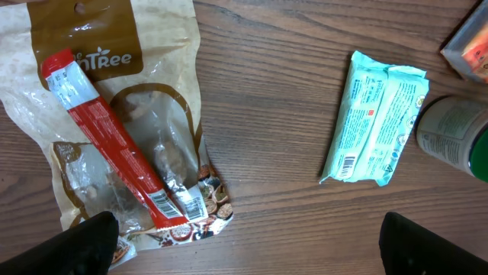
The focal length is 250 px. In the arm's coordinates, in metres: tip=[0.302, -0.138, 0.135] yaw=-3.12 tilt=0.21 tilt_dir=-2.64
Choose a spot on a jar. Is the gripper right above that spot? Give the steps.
Jar: at (453, 124)
Going straight down, the gripper lands at: (214, 120)
Error right in the picture ≈ 0.219 m
Error up in the picture ≈ -0.002 m
Picture right, in the arm's axes = (cos(yaw), sin(yaw)) = (cos(-3.12), sin(-3.12)) = (-1.000, -0.022)
Picture up, in the arm's axes = (-sin(yaw), cos(yaw)) = (0.022, -1.000)
Move = error right × picture right + error up × picture up = 0.219 × (-1.000, -0.022) + (-0.002) × (0.022, -1.000) = (-0.219, -0.003) m
Target = tip + move = (0.302, -0.138) + (-0.219, -0.003) = (0.083, -0.141) m
Distance to move = √((-0.219)² + (-0.003)²) = 0.219 m
Lined up (within 0.02 m)? 0.219 ≥ 0.02, so no
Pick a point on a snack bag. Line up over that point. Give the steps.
Snack bag: at (131, 39)
Going straight down, the gripper lands at: (214, 120)
Error right in the picture ≈ -0.060 m
Error up in the picture ≈ 0.069 m
Picture right, in the arm's axes = (cos(yaw), sin(yaw)) = (cos(-3.12), sin(-3.12)) = (-1.000, -0.022)
Picture up, in the arm's axes = (-sin(yaw), cos(yaw)) = (0.022, -1.000)
Move = error right × picture right + error up × picture up = -0.060 × (-1.000, -0.022) + 0.069 × (0.022, -1.000) = (0.062, -0.068) m
Target = tip + move = (0.302, -0.138) + (0.062, -0.068) = (0.364, -0.206) m
Distance to move = √(0.062² + (-0.068)²) = 0.092 m
Already lined up (within 0.02 m)? 0.092 ≥ 0.02, so no
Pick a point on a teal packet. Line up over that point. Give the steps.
Teal packet: at (386, 88)
Going straight down, the gripper lands at: (214, 120)
Error right in the picture ≈ 0.150 m
Error up in the picture ≈ 0.031 m
Picture right, in the arm's axes = (cos(yaw), sin(yaw)) = (cos(-3.12), sin(-3.12)) = (-1.000, -0.022)
Picture up, in the arm's axes = (-sin(yaw), cos(yaw)) = (0.022, -1.000)
Move = error right × picture right + error up × picture up = 0.150 × (-1.000, -0.022) + 0.031 × (0.022, -1.000) = (-0.149, -0.034) m
Target = tip + move = (0.302, -0.138) + (-0.149, -0.034) = (0.153, -0.172) m
Distance to move = √((-0.149)² + (-0.034)²) = 0.153 m
Already lined up (within 0.02 m)? 0.153 ≥ 0.02, so no
